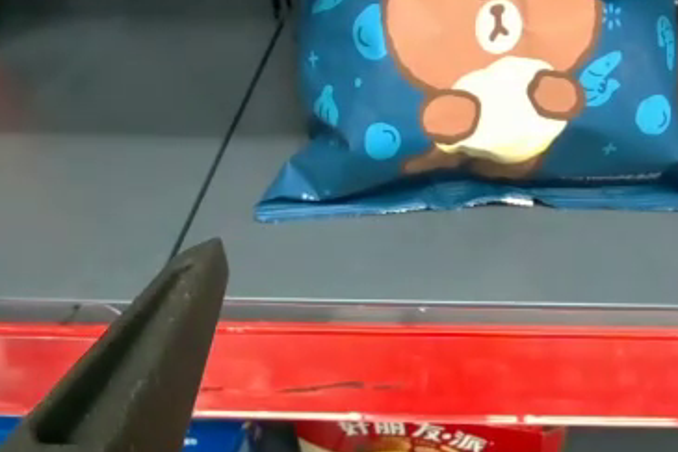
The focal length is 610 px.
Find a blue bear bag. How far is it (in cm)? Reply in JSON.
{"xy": [487, 51], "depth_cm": 24.0}
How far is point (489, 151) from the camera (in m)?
0.253
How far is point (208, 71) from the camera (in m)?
0.383
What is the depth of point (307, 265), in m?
0.254
